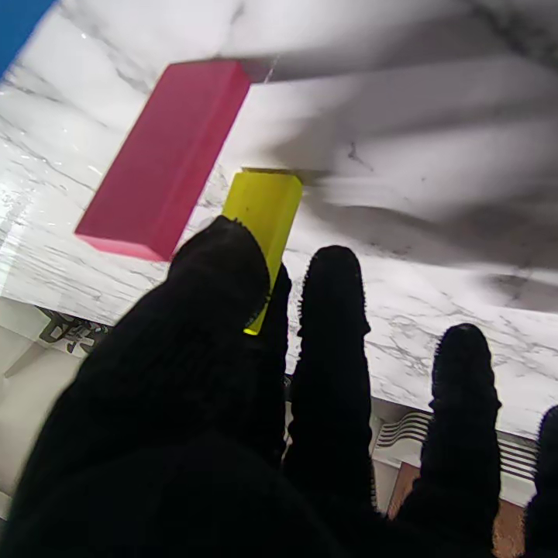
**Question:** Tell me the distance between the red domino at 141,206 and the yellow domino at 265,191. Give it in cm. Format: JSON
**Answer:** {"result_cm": 4.2}

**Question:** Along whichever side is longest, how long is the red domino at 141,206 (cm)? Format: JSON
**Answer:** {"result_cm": 4.4}

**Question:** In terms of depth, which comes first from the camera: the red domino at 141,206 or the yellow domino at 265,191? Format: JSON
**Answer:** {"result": "red domino"}

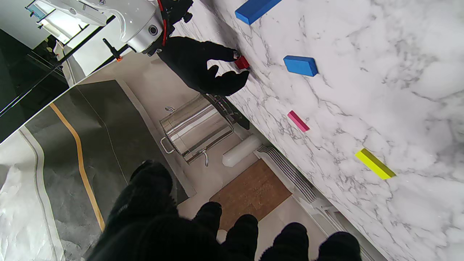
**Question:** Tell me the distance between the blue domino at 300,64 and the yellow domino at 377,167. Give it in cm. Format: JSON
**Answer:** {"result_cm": 15.3}

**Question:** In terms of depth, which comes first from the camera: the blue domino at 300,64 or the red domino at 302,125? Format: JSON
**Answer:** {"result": "blue domino"}

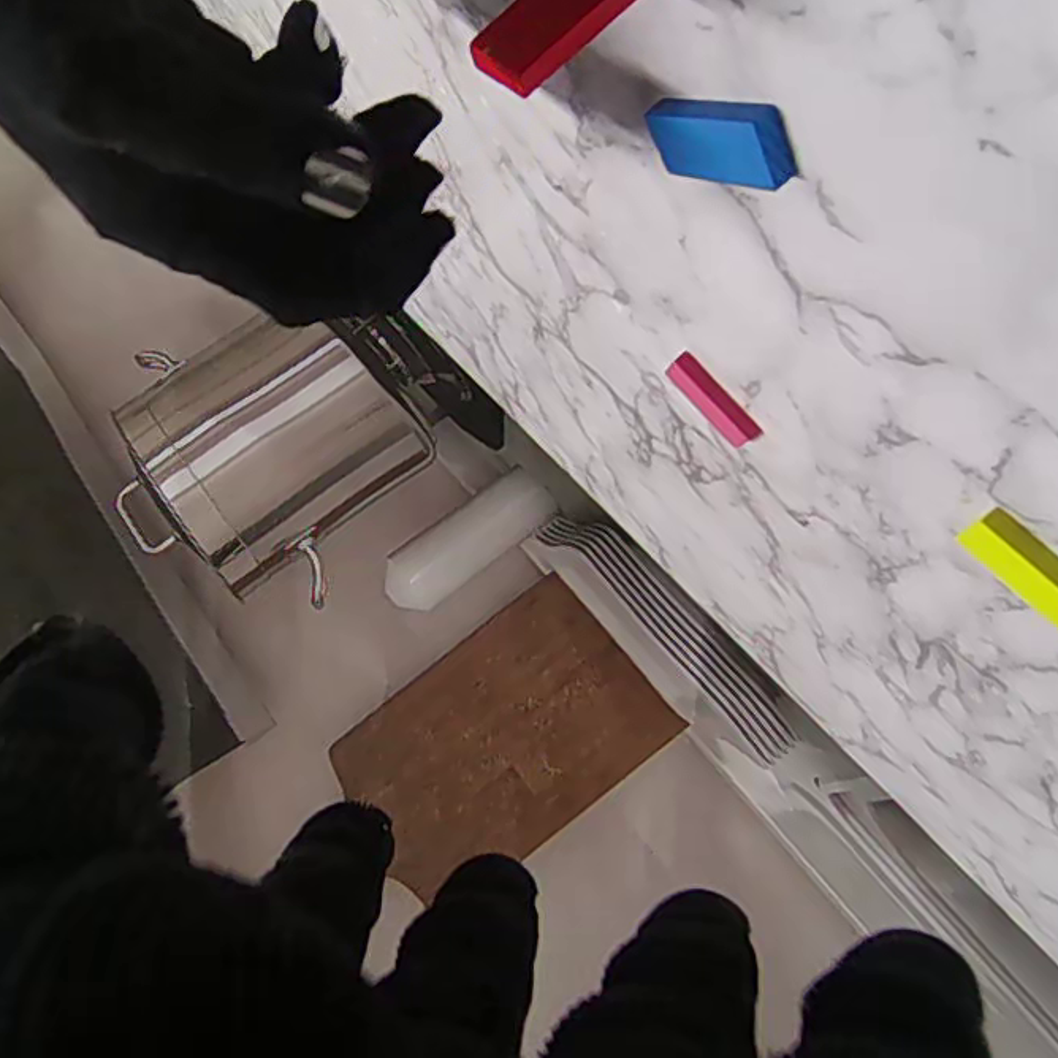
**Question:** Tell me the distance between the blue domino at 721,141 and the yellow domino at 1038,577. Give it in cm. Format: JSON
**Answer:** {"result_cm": 14.8}

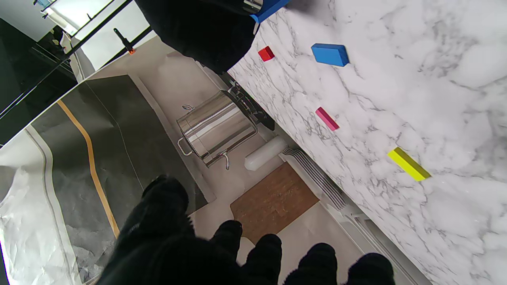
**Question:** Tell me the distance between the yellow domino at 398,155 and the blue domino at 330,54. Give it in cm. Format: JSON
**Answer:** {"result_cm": 13.7}

